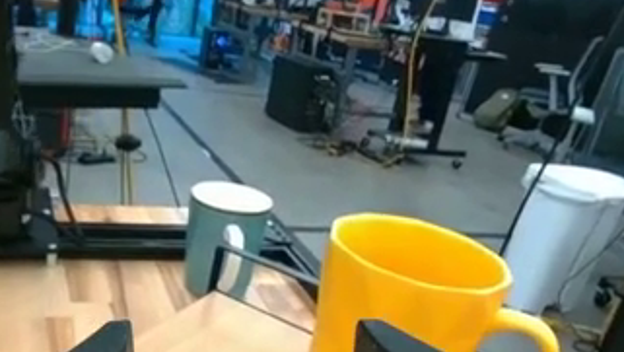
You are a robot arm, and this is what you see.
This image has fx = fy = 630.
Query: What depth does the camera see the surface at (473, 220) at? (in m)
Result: roughly 4.08 m
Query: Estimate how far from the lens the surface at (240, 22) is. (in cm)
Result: roughly 592 cm
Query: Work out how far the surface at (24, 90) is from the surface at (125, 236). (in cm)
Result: roughly 39 cm
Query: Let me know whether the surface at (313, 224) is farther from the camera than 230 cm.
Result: yes
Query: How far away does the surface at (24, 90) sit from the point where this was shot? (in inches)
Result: roughly 40 in
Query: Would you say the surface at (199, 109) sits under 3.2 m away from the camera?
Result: no
